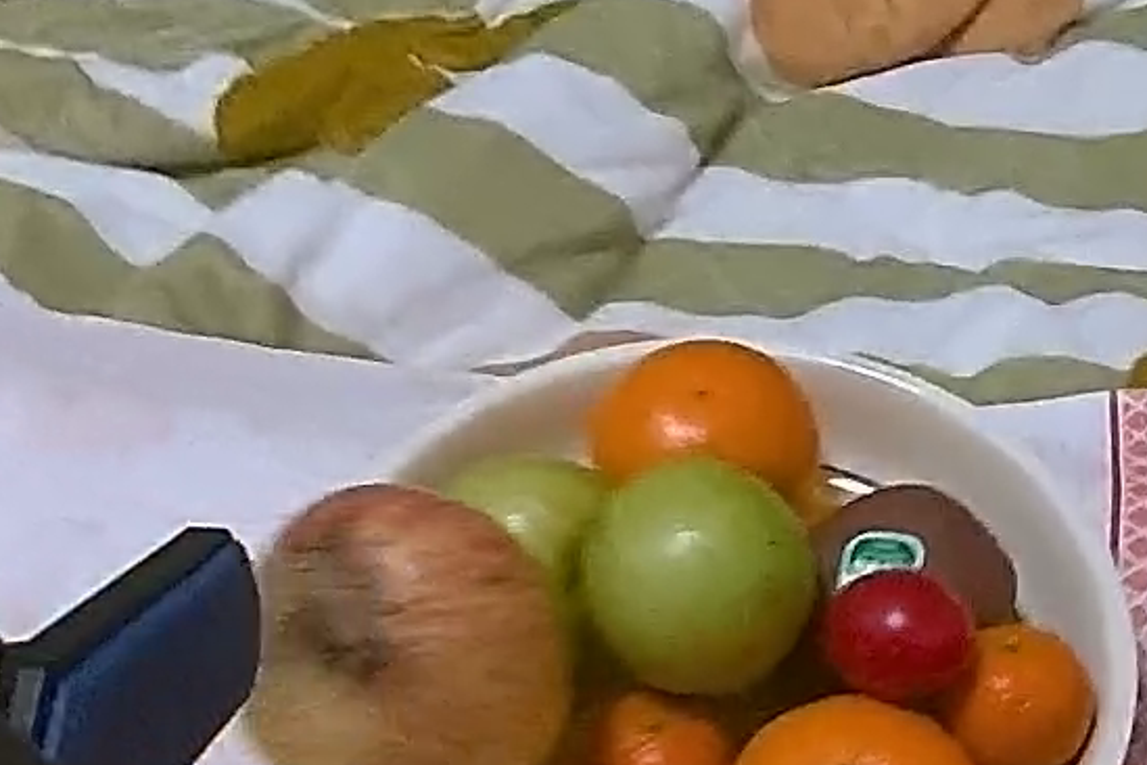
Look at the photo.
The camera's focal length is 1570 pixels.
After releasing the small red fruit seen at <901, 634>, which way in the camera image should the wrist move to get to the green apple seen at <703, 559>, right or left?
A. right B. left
B
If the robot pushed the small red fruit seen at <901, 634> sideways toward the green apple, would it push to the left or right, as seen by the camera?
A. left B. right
A
